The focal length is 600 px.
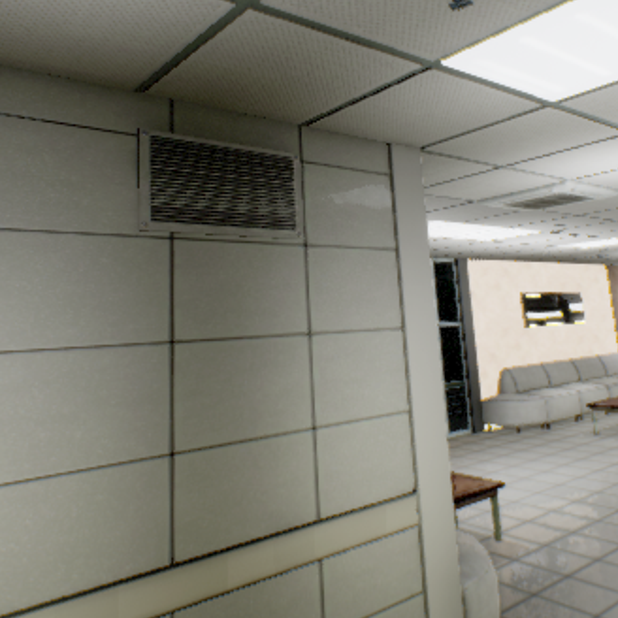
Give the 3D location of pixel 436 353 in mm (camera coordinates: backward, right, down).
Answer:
(-3962, 804, 250)

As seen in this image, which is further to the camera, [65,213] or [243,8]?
[65,213]

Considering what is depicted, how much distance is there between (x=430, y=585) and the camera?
12.5ft

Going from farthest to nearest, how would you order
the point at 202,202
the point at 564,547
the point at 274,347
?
the point at 564,547 > the point at 274,347 > the point at 202,202

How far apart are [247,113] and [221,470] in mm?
1791

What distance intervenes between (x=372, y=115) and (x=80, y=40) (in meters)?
1.65

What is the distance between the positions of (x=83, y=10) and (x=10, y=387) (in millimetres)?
1471

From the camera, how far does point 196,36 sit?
7.26 ft

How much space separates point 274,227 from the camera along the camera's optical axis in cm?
322

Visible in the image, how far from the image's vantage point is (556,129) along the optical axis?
3.69 metres

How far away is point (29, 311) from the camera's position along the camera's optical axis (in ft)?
8.14

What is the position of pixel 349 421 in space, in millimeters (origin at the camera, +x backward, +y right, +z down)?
(-3520, 221, 588)

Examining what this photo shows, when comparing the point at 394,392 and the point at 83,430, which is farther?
the point at 394,392

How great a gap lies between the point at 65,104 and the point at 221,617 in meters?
2.40

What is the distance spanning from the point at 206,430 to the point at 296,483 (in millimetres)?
605

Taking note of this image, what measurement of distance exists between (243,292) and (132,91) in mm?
1145

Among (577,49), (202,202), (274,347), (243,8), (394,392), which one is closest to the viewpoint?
(243,8)

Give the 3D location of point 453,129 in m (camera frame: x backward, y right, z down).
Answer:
(-3.59, 0.89, -1.11)

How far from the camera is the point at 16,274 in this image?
245 centimetres

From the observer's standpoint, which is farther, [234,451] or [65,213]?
[234,451]

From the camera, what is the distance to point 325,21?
2146 millimetres

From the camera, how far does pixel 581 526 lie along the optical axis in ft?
22.1

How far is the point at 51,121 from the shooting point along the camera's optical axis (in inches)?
99.6
